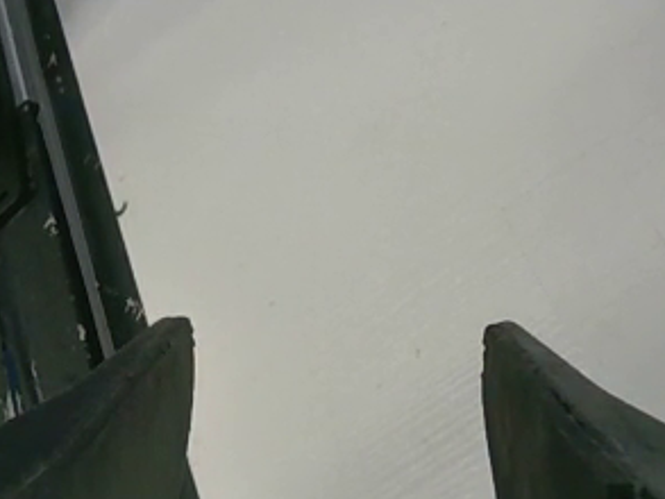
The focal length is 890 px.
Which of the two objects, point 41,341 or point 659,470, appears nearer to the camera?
point 659,470

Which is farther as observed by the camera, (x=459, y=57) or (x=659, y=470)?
(x=459, y=57)

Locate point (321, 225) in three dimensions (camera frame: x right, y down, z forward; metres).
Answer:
(-0.005, -0.011, 0.414)

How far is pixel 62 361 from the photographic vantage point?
1.625 feet

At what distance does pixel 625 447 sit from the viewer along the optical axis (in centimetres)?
9.0

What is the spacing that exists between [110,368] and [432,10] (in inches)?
12.64

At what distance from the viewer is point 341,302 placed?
399 mm

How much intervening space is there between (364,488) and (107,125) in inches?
10.69

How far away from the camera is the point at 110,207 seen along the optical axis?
0.511 metres

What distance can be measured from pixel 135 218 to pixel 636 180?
0.272 m

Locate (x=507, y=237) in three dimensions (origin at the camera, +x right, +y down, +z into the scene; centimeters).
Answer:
(7.1, -0.5, 35.9)

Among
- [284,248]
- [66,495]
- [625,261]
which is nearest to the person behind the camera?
[66,495]

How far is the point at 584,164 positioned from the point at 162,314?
228mm

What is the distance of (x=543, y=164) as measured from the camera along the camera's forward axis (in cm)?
35.7

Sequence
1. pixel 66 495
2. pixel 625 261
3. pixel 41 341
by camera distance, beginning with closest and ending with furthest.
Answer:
pixel 66 495, pixel 625 261, pixel 41 341

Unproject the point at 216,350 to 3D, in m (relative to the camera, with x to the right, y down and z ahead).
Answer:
(-0.056, 0.049, 0.435)

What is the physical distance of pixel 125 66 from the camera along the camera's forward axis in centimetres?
52.5

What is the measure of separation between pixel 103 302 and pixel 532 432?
418mm

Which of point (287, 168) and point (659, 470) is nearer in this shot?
point (659, 470)

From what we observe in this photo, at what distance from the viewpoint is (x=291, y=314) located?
1.354 feet

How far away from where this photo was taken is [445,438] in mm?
355

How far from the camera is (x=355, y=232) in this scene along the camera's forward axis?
1.320 feet

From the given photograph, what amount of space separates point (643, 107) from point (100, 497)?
0.295 metres
